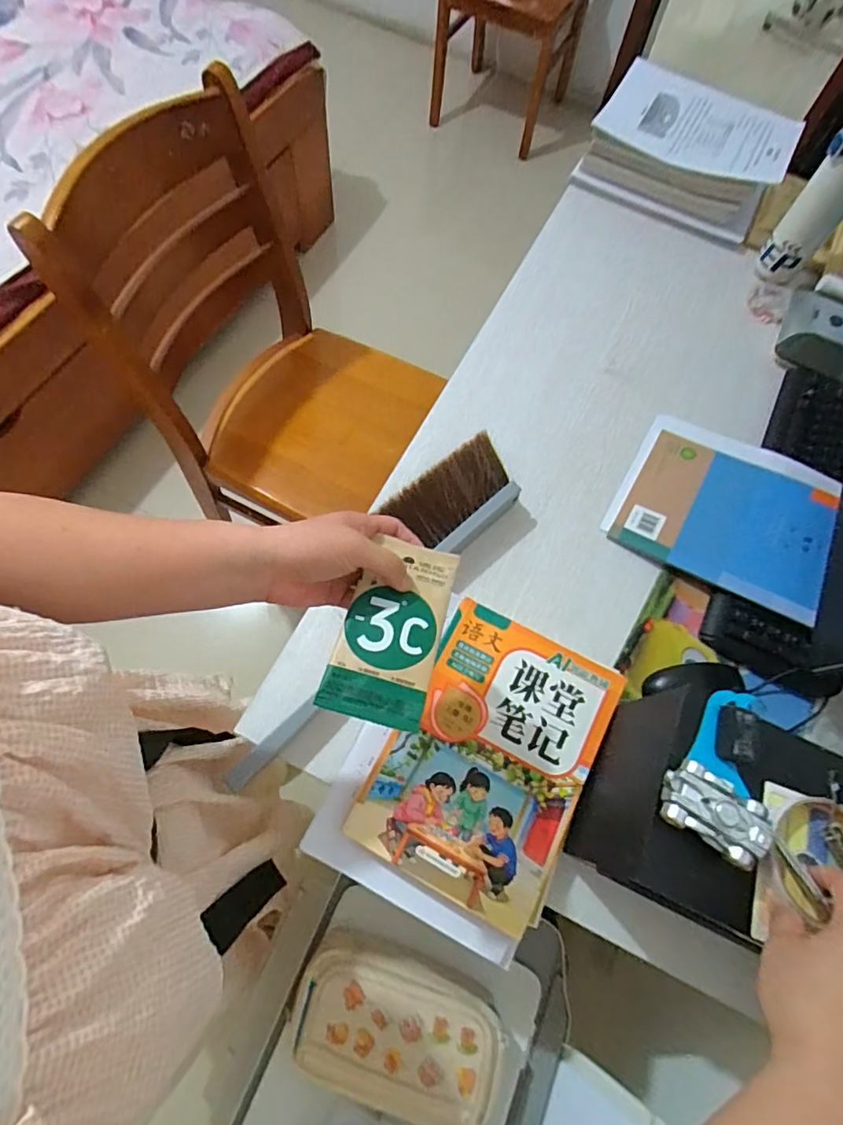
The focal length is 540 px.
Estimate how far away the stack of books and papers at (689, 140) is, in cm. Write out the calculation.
Opposite edges: (597, 115), (776, 186)
True span ≈ 30.4 cm
Apparent span = √((776 − 597)² + (186 − 115)²) = 193 px
Depth = focal length × true span ÷ apparent span = 540 × 30.4 ÷ 193 = 85.1 cm
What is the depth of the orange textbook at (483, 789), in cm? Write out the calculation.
Opposite edges: (553, 641), (429, 891)
True span ≈ 27.3 cm
Apparent span = √((553 − 429)² + (891 − 641)²) = 279 px
Depth = focal length × true span ÷ apparent span = 540 × 27.3 ÷ 279 = 52.8 cm
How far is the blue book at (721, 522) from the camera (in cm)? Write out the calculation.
Opposite edges: (626, 472), (828, 557)
True span ≈ 26.7 cm
Apparent span = √((828 − 626)² + (557 − 472)²) = 219 px
Depth = focal length × true span ÷ apparent span = 540 × 26.7 ÷ 219 = 65.8 cm
